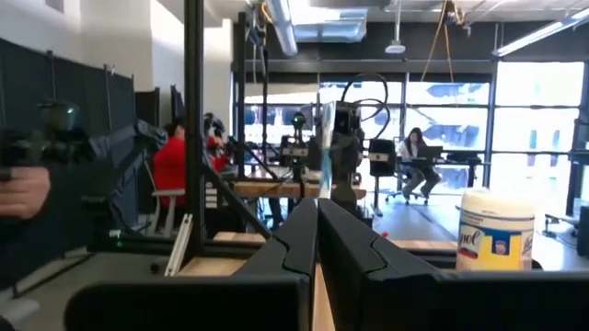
<question>Let me know the depth of the surface at (432,164). (in metres)</question>
<answer>~4.05 m</answer>
<question>depth from camera for the surface at (417,77)
(in metres)</question>
<answer>~4.28 m</answer>
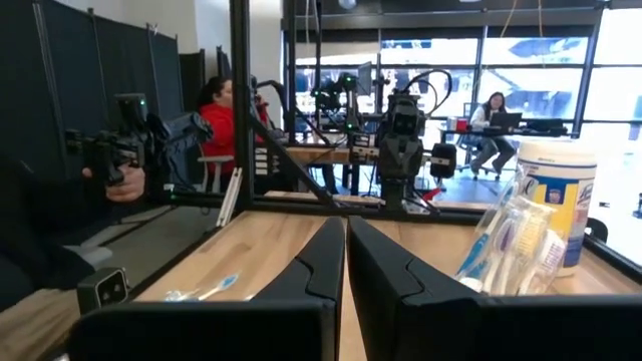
<question>Let me know the depth of the surface at (197,195). (in metres)</question>
<answer>~0.85 m</answer>
<question>depth from camera for the surface at (610,21)
(in metres)</question>
<answer>~3.71 m</answer>
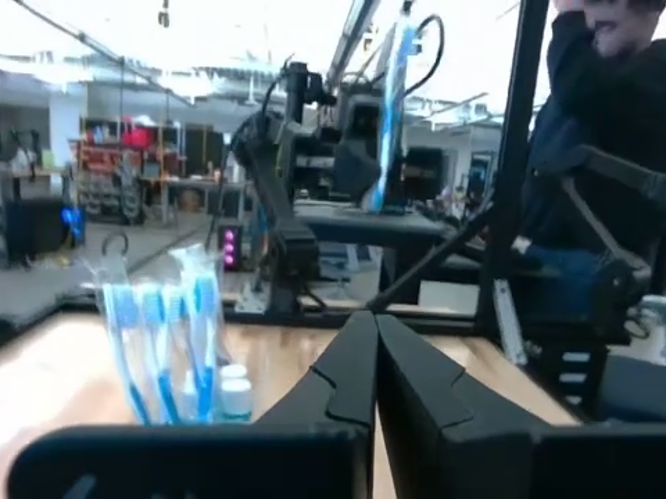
<question>Let me know the depth of the surface at (78,397). (in metres)</question>
<answer>~0.48 m</answer>
<question>depth from camera for the surface at (397,392)
(in metres)</question>
<answer>~0.08 m</answer>
